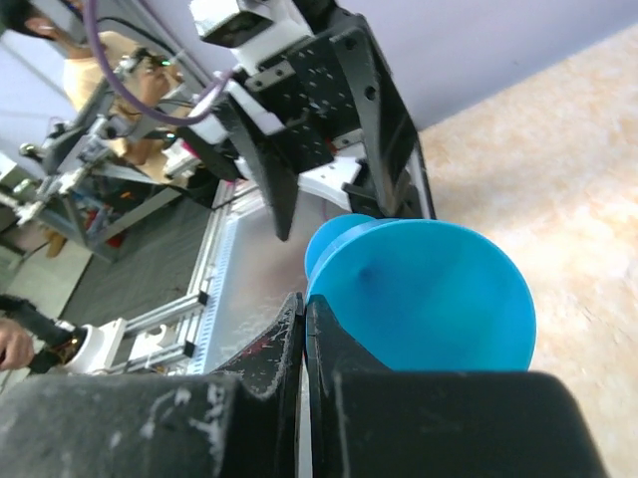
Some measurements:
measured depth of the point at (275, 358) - 83 millimetres.
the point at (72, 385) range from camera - 33 millimetres.
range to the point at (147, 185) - 3119 millimetres.
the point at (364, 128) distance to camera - 259 millimetres.
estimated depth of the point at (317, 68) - 270 millimetres.
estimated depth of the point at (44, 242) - 4749 millimetres.
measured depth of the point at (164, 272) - 2841 millimetres.
